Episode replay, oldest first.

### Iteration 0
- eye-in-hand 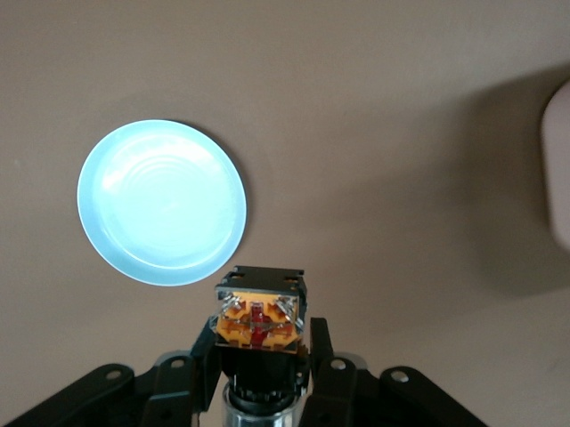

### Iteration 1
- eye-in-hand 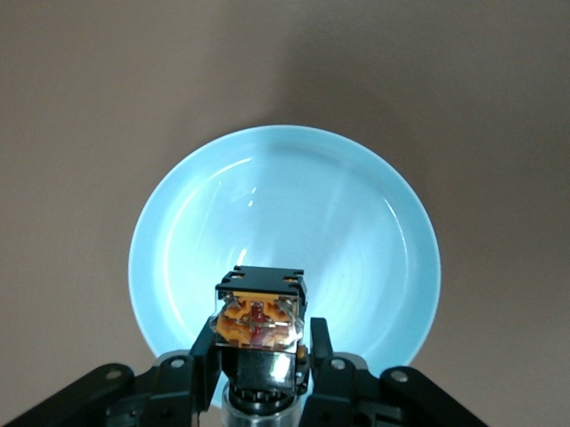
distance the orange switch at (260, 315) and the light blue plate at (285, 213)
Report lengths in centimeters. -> approx. 9.4 centimeters
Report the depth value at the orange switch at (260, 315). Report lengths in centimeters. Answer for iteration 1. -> approx. 12.6 centimeters
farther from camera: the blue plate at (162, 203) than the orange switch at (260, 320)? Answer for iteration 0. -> yes
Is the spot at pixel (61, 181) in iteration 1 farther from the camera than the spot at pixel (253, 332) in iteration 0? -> yes
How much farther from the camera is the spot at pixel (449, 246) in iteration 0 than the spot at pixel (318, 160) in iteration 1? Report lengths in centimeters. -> 20.4 centimeters
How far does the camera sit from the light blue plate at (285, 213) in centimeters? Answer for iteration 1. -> approx. 21.1 centimeters
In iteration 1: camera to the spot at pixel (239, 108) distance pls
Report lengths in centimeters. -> approx. 20.6 centimeters
